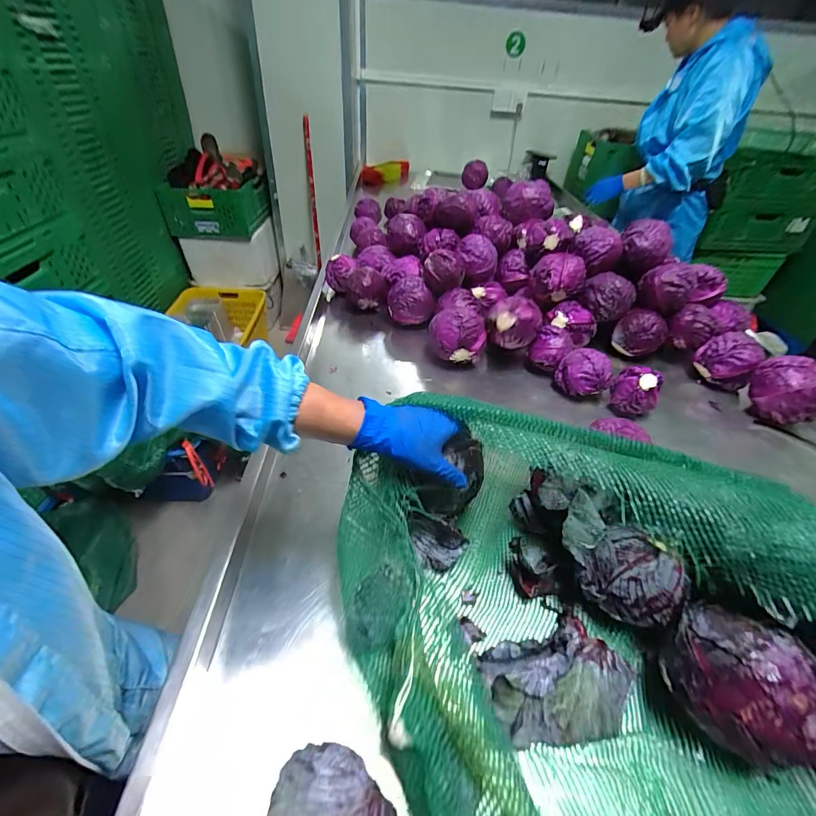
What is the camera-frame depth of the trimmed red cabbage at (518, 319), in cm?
84.4
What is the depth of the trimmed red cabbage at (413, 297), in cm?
97.1
